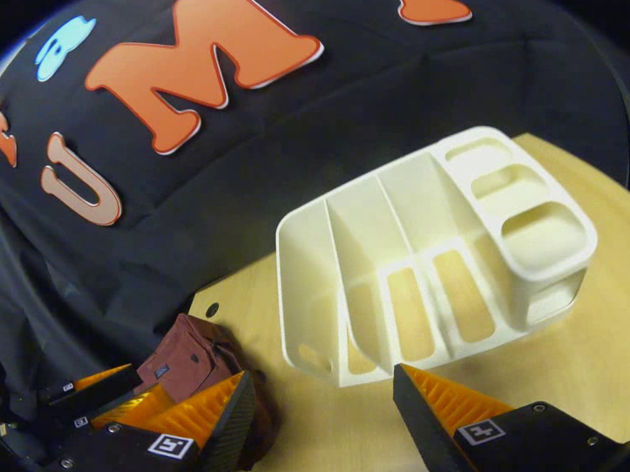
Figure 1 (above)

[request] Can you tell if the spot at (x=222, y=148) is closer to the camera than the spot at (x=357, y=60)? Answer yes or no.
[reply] no
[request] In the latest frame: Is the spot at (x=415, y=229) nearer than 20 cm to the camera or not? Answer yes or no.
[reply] no
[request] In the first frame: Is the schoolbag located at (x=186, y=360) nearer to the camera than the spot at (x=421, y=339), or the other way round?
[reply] spot at (x=421, y=339)
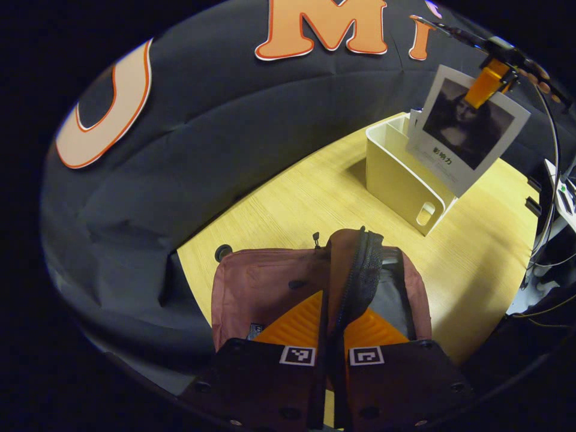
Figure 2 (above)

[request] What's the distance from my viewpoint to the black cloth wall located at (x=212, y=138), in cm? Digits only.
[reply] 34.0
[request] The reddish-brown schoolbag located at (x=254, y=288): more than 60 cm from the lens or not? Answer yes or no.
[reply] no
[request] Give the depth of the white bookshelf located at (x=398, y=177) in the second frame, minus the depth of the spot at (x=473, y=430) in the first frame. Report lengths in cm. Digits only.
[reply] 28.8
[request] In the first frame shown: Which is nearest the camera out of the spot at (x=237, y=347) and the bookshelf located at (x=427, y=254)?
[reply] bookshelf located at (x=427, y=254)
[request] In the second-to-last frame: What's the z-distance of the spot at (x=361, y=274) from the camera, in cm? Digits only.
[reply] 43.3
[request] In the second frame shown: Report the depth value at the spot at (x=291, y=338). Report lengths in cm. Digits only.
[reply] 8.0
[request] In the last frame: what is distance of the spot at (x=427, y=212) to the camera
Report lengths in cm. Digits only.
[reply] 37.9
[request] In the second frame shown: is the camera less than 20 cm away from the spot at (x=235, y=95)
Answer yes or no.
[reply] no
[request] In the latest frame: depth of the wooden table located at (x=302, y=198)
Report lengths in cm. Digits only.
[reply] 52.9
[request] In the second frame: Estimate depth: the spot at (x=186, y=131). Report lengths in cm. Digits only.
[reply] 29.5
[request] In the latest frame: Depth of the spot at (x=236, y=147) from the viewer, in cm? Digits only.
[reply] 39.0
